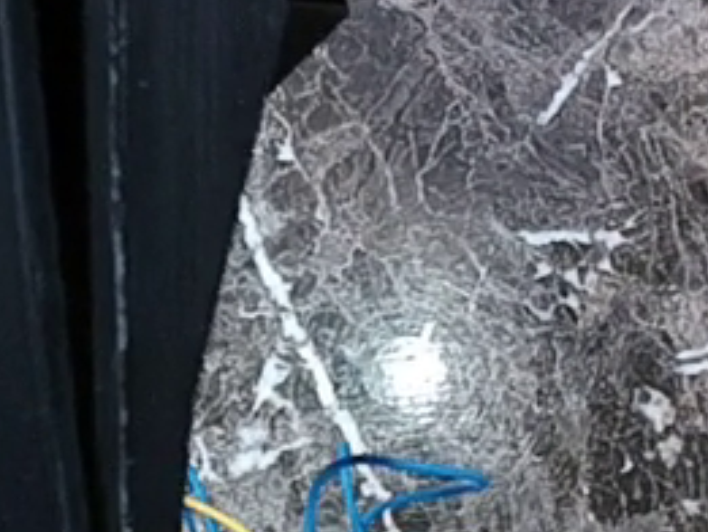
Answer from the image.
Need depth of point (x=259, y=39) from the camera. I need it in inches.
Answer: That's 3.6 in.
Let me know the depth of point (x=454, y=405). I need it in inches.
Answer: Depth: 11.9 in.
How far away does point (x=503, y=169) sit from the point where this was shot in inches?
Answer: It's 13.8 in away.
